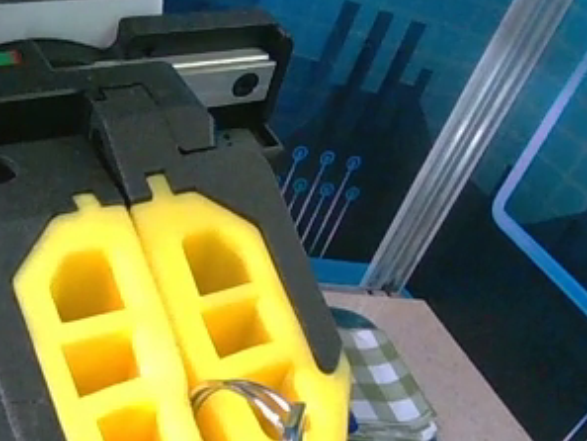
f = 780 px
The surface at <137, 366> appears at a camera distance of 0.11 metres.
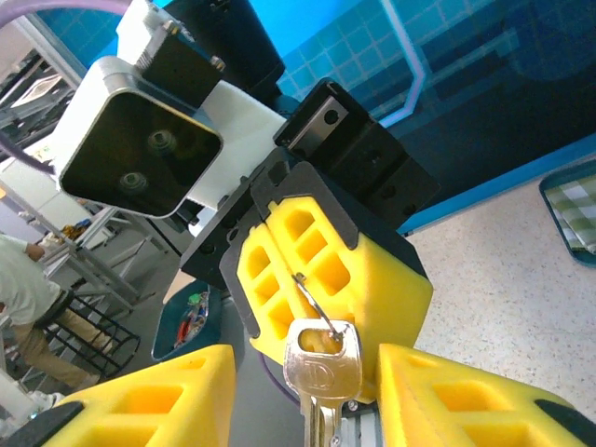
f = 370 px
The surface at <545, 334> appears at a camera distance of 0.44 metres.
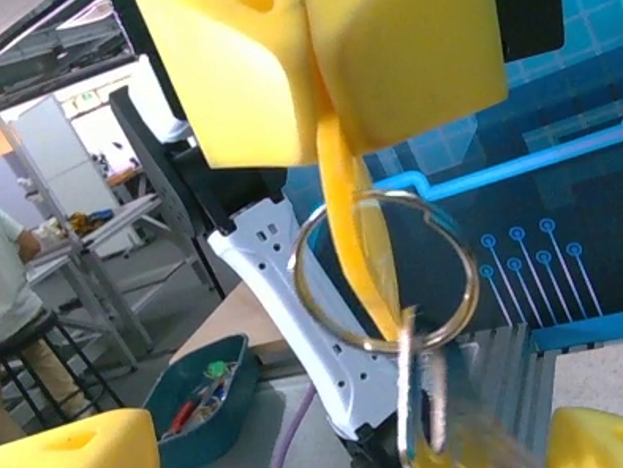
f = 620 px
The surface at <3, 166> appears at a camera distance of 4.16 metres.
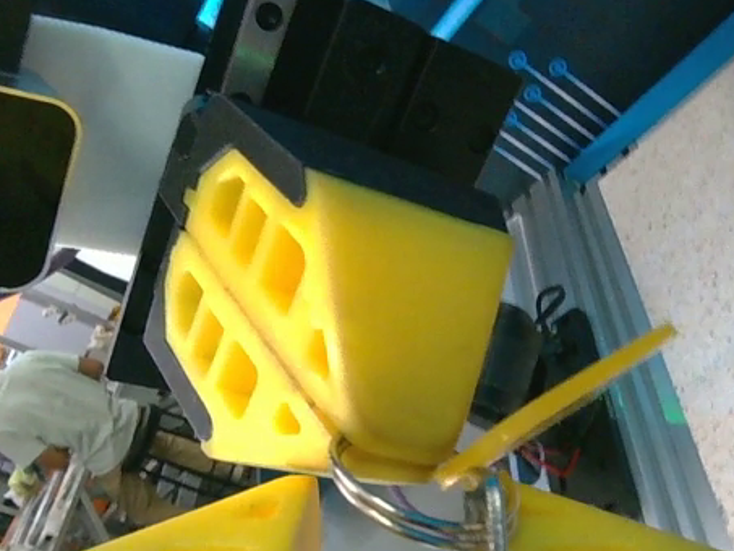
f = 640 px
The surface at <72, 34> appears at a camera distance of 0.13 metres.
